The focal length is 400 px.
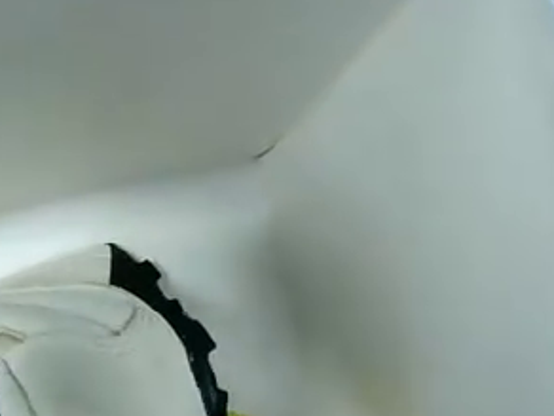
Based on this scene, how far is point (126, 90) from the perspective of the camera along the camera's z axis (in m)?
0.08

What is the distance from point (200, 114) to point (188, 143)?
0.071ft

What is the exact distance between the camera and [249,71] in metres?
0.09

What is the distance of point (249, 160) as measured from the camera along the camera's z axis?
162mm

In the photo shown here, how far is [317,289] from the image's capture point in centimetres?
14.0

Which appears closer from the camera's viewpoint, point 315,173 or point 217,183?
point 315,173

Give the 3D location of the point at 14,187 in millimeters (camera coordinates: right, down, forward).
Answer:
(-86, -9, 112)

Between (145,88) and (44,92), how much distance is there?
22mm

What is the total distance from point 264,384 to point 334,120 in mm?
112

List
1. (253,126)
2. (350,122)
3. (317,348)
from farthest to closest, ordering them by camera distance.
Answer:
1. (317,348)
2. (253,126)
3. (350,122)

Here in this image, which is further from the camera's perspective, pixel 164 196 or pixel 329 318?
pixel 164 196

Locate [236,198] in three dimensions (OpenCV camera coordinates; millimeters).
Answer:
(-17, -4, 168)

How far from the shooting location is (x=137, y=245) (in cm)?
15.4

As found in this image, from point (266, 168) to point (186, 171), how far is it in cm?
3.3

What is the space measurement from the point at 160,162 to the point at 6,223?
0.07m

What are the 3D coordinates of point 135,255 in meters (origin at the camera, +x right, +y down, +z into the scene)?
(-0.057, 0.019, 0.154)

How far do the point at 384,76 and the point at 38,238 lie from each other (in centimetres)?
14.1

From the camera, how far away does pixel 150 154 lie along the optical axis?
0.12 metres

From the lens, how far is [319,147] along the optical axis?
0.392ft

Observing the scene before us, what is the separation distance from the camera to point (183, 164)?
143mm

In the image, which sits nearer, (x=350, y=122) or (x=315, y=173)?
(x=350, y=122)

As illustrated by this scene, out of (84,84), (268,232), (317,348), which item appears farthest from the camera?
(268,232)

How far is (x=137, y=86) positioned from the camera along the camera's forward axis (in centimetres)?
8.0
